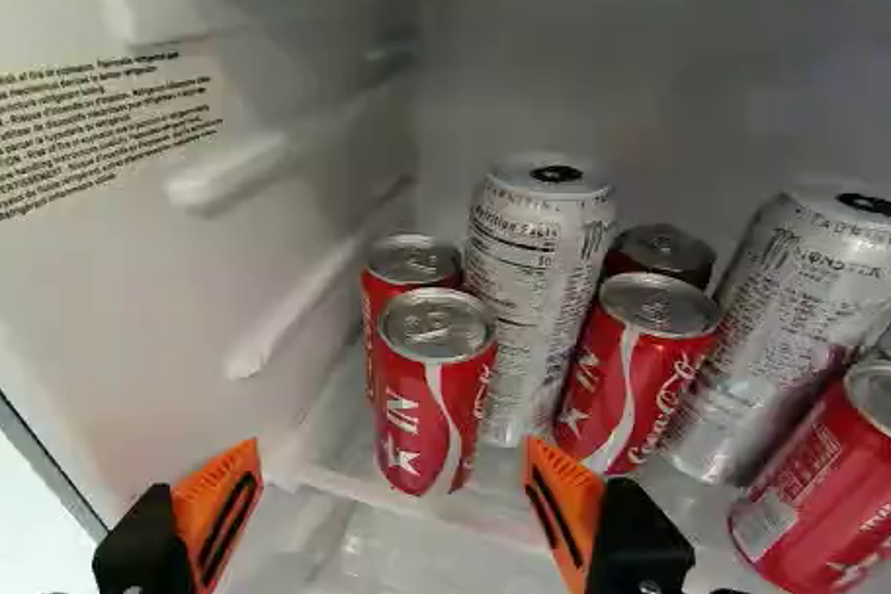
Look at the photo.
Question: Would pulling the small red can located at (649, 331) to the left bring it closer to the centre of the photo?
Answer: Yes

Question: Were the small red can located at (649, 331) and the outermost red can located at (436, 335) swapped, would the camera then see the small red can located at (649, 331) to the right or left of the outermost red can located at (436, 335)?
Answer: Left

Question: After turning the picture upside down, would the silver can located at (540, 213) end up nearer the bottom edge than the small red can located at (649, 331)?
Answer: Yes

